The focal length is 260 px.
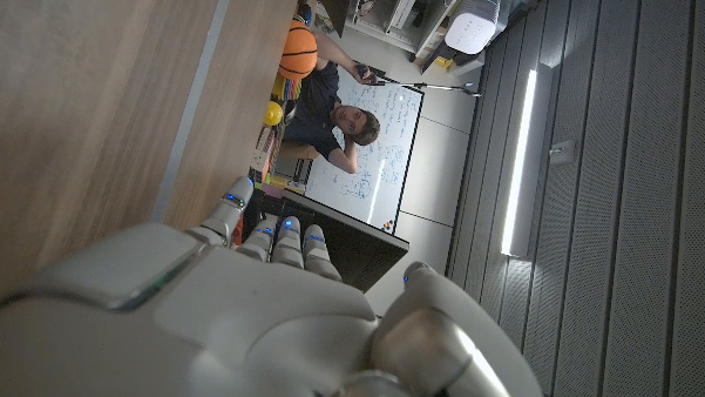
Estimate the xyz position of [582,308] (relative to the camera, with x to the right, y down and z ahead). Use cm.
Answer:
(112.4, 49.9, 131.6)

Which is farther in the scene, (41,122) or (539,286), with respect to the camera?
(539,286)

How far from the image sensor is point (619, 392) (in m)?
1.106

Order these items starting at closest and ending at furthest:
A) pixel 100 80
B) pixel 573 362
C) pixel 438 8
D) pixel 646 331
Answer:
1. pixel 100 80
2. pixel 646 331
3. pixel 573 362
4. pixel 438 8

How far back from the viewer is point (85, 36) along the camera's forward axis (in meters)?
0.108

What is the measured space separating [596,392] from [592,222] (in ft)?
2.364

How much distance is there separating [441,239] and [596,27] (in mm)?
1653

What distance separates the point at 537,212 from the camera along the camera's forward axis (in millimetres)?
1696

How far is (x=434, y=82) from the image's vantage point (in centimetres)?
257.2

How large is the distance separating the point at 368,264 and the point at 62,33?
756mm

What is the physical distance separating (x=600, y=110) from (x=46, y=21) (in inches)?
80.80

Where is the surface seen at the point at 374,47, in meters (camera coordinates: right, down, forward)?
(0.201, -1.293, 2.446)

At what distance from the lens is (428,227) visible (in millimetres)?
2431

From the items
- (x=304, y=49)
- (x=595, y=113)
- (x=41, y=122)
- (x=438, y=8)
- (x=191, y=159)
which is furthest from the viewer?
(x=438, y=8)

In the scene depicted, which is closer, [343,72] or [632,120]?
[632,120]

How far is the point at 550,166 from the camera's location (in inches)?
66.51

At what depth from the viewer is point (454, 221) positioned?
2.486m

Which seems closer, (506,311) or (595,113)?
(595,113)

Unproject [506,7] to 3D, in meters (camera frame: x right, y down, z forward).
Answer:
(1.227, -1.412, 2.161)

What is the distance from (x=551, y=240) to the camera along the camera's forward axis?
155.8 centimetres

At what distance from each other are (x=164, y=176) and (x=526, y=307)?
1.938 metres

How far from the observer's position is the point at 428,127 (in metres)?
2.511

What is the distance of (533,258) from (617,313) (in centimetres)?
47.5
